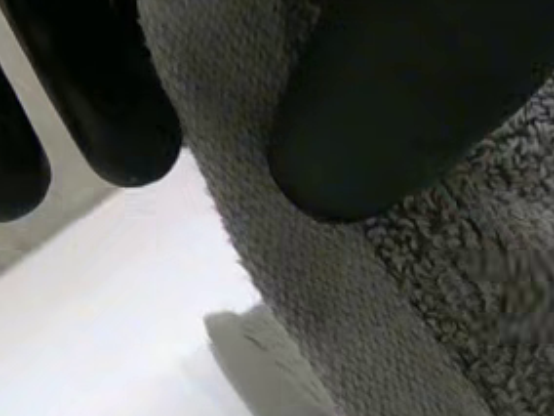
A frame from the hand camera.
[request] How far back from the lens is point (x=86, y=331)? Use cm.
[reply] 42
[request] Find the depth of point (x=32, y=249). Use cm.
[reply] 61
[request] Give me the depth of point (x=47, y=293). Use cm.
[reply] 51
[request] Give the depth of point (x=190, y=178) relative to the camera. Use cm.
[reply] 57
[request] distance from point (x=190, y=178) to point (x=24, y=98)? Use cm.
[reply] 15
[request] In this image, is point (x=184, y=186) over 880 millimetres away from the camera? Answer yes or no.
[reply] no
